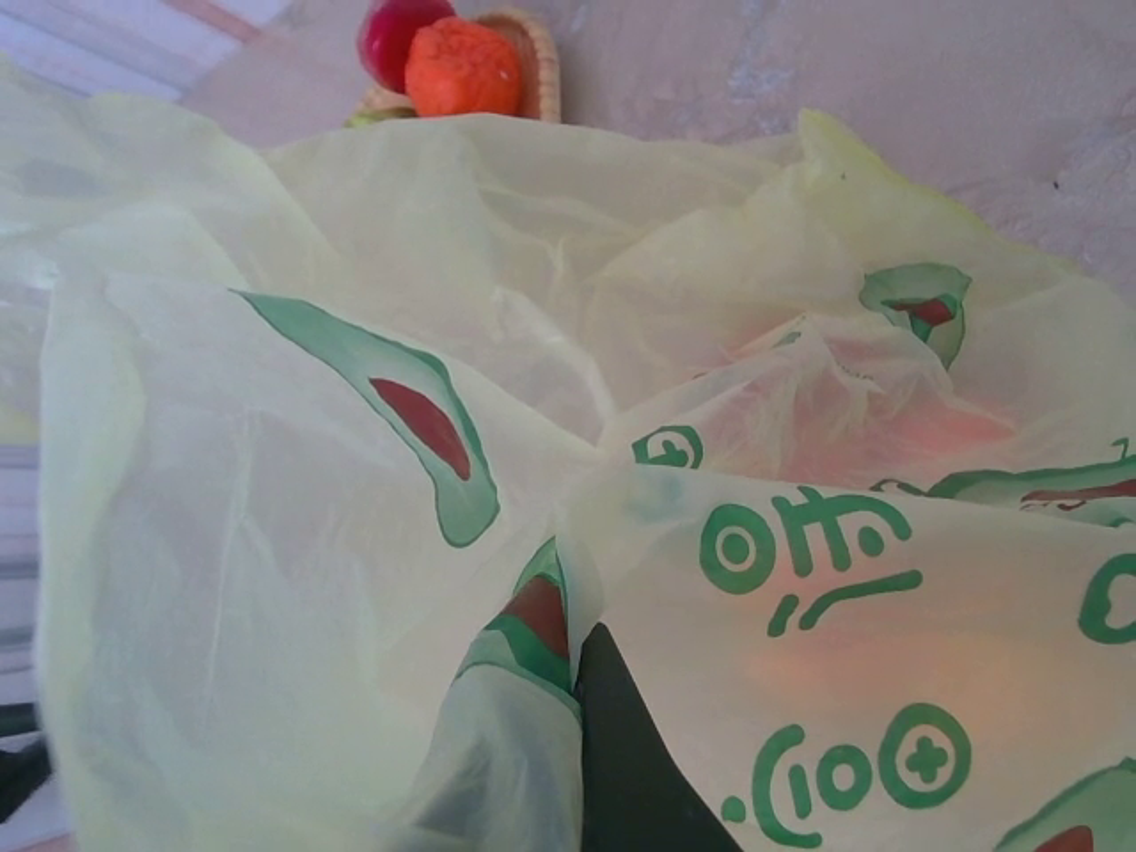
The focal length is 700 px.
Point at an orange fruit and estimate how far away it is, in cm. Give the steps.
Position in the image: (464, 66)
Endpoints: (407, 67), (520, 67)
Span in the image = 520 - 407 = 113 px
Physical span ~ 5.8 cm
Distance from the camera = focal length * physical span / span in the image = 700 * 5.8 / 113 = 35.9 cm
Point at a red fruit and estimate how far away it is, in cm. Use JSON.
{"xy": [384, 45], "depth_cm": 36.5}
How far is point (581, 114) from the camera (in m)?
0.376
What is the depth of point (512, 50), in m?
0.363
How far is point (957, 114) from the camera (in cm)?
25.9
